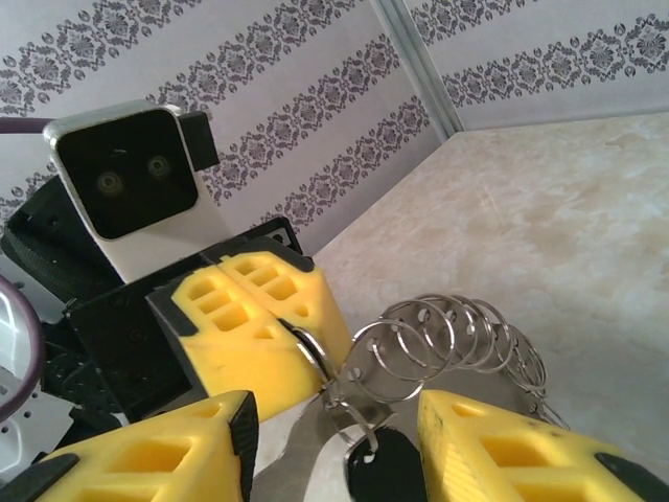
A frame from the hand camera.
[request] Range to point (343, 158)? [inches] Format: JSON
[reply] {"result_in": 31.6}
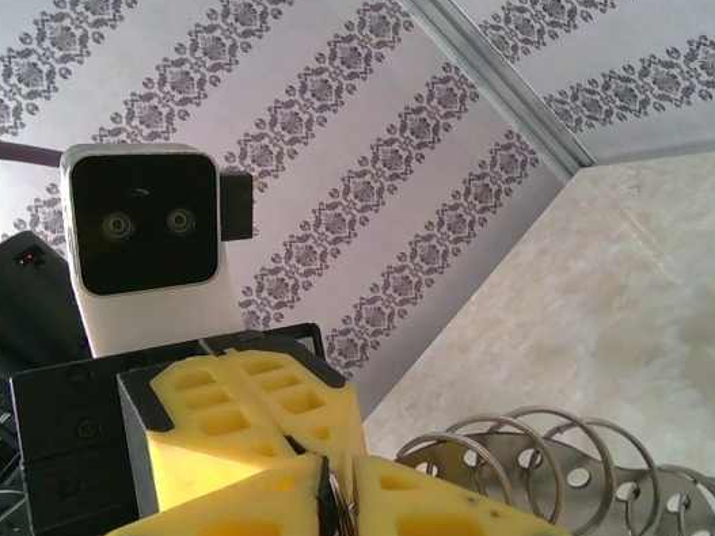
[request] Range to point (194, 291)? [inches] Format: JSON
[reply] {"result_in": 6.8}
